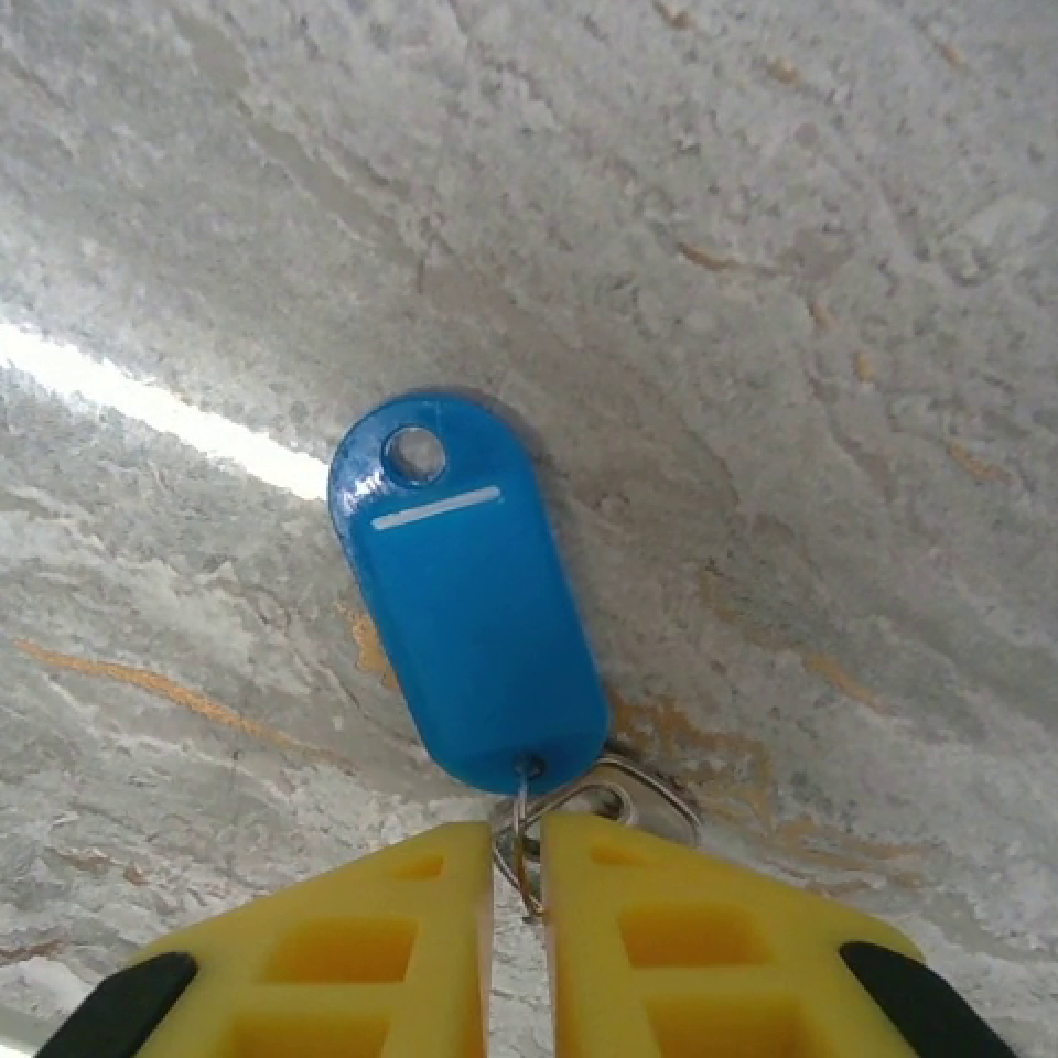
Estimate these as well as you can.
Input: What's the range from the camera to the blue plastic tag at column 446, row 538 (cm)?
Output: 8.7
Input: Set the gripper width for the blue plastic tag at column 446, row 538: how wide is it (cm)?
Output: 2.1
